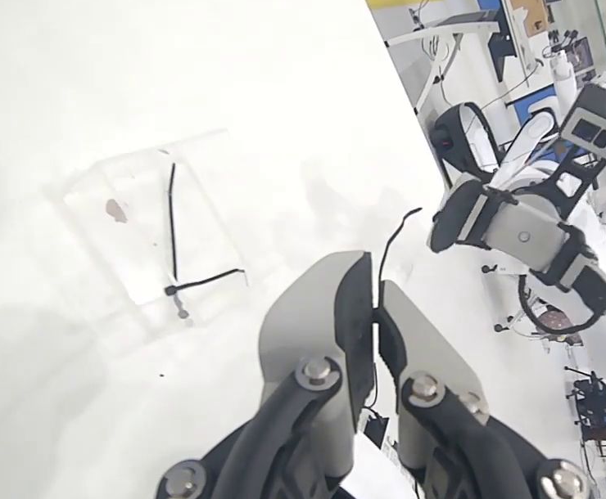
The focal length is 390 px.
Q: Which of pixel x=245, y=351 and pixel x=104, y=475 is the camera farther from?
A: Pixel x=245, y=351
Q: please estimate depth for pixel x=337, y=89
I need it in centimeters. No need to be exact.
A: 50 cm
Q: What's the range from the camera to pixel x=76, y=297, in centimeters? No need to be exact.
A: 22 cm
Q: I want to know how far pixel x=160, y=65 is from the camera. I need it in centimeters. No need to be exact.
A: 30 cm
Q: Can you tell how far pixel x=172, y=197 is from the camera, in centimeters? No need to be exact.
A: 28 cm
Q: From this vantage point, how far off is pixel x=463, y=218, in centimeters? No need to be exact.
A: 28 cm
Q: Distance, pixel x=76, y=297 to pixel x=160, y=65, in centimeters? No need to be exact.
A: 18 cm
